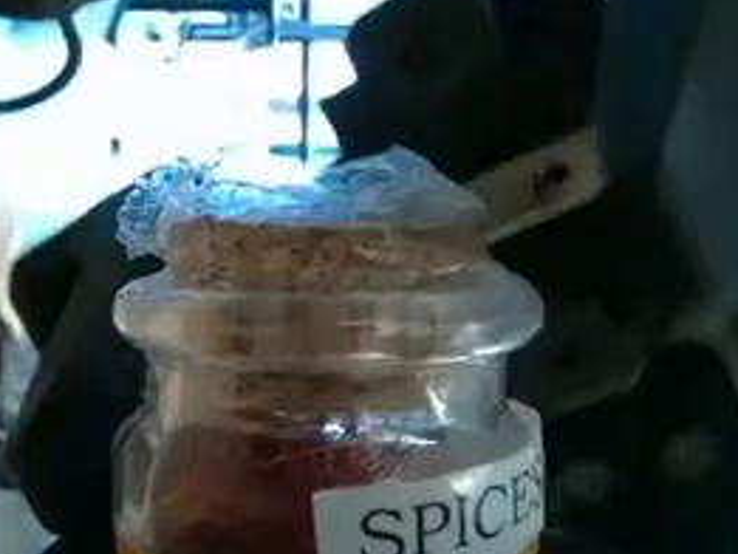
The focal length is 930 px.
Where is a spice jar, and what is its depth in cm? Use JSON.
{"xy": [332, 496], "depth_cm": 7.7}
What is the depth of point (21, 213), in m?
0.762
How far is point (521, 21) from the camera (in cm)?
14.4
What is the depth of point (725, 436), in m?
0.159
